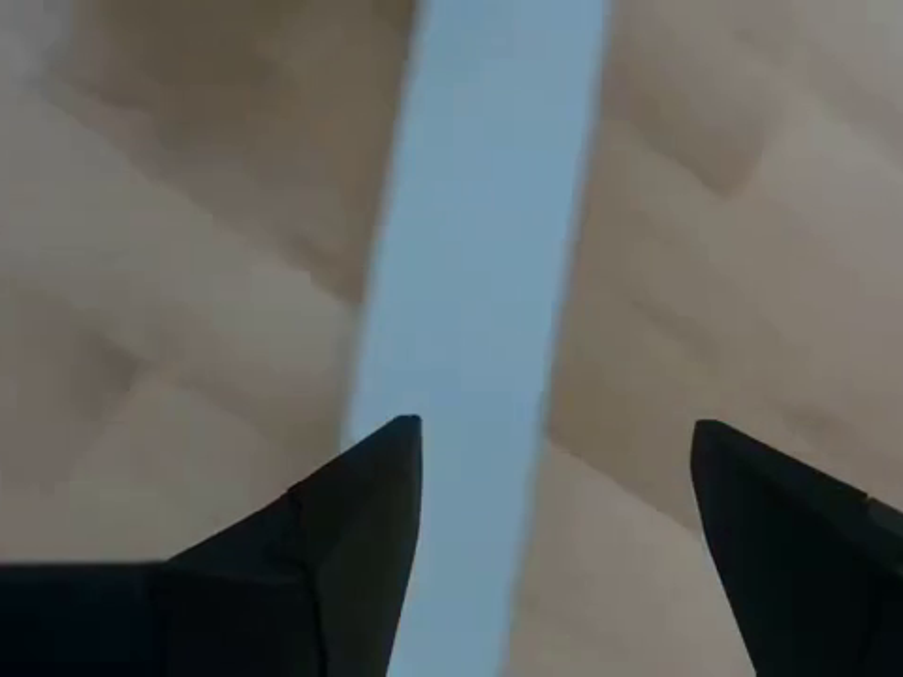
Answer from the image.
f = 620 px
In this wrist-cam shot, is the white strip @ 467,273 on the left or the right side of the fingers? I'd say left.
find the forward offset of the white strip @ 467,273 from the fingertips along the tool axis Still 3 inches.
